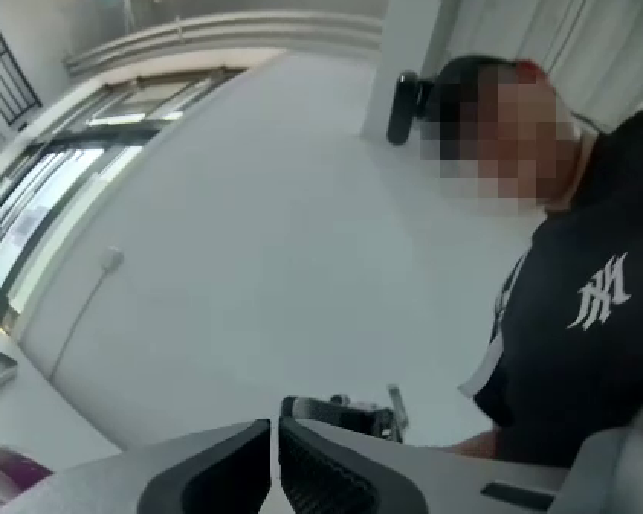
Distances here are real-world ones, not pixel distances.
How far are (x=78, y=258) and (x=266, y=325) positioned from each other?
856 mm

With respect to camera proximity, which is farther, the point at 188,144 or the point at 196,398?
the point at 188,144

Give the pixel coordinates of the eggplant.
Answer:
(3,467)

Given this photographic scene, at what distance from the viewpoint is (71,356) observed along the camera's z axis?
0.432m

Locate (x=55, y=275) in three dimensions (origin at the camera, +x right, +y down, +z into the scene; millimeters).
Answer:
(-1082, 12, 568)

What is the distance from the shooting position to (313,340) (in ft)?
2.037

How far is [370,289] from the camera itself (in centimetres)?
73.8

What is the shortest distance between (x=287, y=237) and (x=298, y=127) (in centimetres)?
75.4

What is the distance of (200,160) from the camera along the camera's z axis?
98.5 centimetres

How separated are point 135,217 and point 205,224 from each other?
0.340 metres

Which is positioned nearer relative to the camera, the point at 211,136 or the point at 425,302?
the point at 425,302

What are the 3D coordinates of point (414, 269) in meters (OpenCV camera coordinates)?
(0.323, 0.035, 0.810)

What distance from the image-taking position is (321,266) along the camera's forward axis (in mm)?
755

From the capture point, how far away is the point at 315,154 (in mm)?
1081

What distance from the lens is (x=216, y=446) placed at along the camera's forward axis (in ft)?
0.197

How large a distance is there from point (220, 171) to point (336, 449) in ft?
3.563

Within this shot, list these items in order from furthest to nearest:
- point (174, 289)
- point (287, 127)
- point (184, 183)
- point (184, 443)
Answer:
point (287, 127)
point (184, 183)
point (174, 289)
point (184, 443)

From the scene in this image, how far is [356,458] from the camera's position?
2.42 inches
